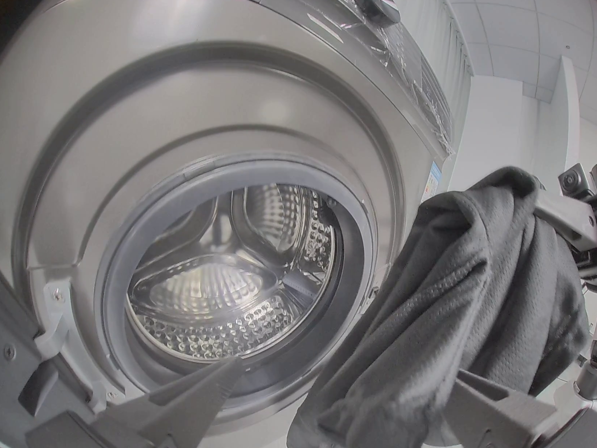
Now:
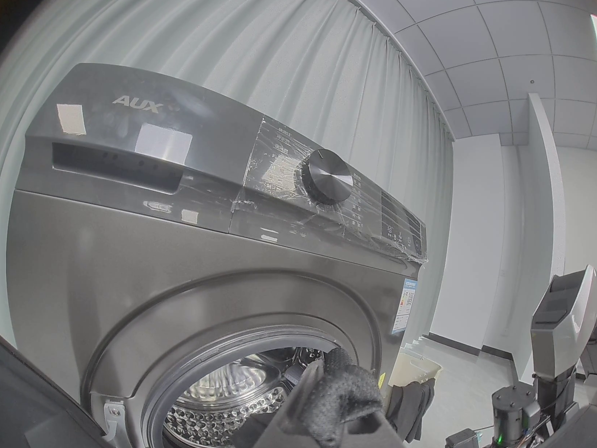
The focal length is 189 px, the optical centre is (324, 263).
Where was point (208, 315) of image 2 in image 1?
[204, 110]
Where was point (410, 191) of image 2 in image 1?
hidden
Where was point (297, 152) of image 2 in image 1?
out of view
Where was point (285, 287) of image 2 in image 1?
[313, 99]
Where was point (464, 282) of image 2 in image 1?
hidden
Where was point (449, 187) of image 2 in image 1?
[461, 120]
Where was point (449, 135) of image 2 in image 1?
[469, 68]
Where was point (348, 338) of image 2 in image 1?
[372, 207]
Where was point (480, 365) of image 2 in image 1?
hidden
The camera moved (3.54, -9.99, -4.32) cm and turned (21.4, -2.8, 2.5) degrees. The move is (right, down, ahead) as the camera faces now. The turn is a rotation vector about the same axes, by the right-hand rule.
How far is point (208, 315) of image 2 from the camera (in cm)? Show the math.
Same point in image 1: (204, 110)
Lens distortion: too large to triangulate
Estimated depth ≈ 15.3 cm
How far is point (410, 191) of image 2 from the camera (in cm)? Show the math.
Same point in image 1: hidden, so can't triangulate
Estimated depth ≈ 136.1 cm
